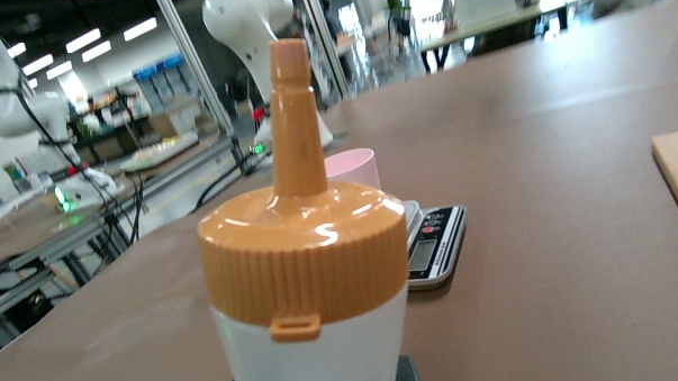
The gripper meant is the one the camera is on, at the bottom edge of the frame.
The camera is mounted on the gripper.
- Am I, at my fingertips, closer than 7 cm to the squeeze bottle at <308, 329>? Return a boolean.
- false
